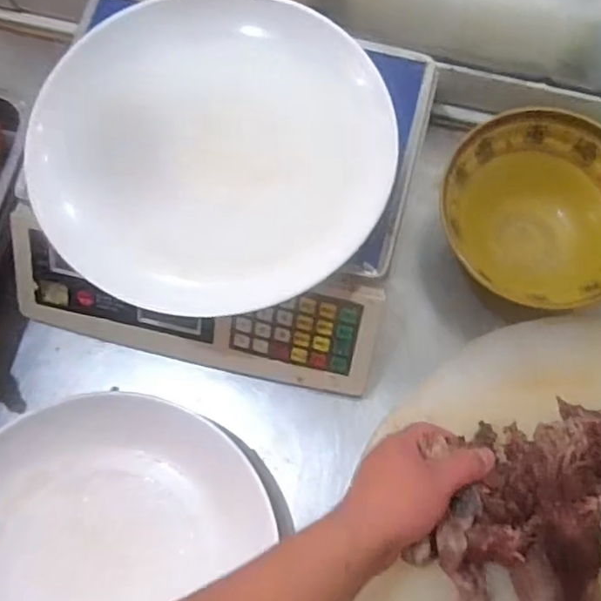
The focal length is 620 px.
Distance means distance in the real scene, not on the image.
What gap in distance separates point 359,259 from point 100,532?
1.063 ft

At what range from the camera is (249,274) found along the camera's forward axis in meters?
0.502

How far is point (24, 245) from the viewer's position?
580 millimetres

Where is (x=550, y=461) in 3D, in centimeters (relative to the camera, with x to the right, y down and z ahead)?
(19.7, 12.7, 46.9)

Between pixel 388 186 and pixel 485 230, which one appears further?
pixel 485 230

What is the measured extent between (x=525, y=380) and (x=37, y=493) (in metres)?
0.449

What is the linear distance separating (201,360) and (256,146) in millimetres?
204

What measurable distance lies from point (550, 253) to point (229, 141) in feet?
1.085

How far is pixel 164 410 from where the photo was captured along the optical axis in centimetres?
56.1

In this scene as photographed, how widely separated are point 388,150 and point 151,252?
0.678 feet

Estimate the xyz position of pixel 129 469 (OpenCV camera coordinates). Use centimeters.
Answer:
(-15.0, 15.0, 55.6)

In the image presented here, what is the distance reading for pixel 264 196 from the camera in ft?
1.688

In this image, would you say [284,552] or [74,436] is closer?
[284,552]

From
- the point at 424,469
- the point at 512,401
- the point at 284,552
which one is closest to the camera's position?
the point at 284,552

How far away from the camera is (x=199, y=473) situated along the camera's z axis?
543 mm

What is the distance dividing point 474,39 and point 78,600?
28.33 inches

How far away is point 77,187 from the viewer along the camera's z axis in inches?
19.52

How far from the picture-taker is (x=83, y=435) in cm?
55.9

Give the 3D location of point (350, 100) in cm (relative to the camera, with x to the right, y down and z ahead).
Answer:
(4.2, -16.3, 51.6)

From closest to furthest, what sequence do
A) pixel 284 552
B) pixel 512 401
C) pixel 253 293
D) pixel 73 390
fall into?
pixel 284 552
pixel 253 293
pixel 512 401
pixel 73 390

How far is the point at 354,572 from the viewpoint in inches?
14.86

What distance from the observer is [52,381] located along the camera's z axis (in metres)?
0.615

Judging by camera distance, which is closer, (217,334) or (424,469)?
(424,469)
